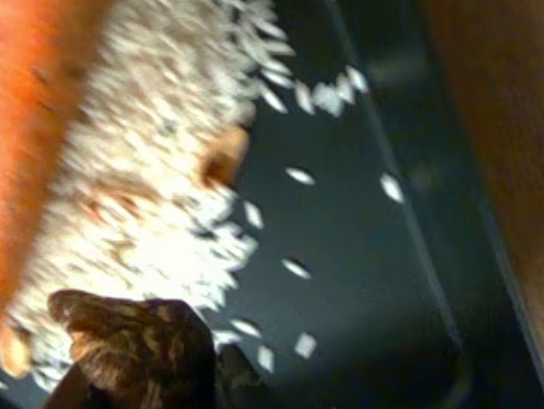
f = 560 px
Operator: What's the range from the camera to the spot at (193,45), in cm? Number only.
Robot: 14.1
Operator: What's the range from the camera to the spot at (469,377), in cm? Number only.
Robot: 16.8
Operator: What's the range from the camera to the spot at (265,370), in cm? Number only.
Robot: 17.2
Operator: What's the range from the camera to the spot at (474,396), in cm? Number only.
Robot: 16.8
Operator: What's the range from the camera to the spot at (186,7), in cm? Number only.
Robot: 13.9
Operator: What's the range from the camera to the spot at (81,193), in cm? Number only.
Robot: 14.5
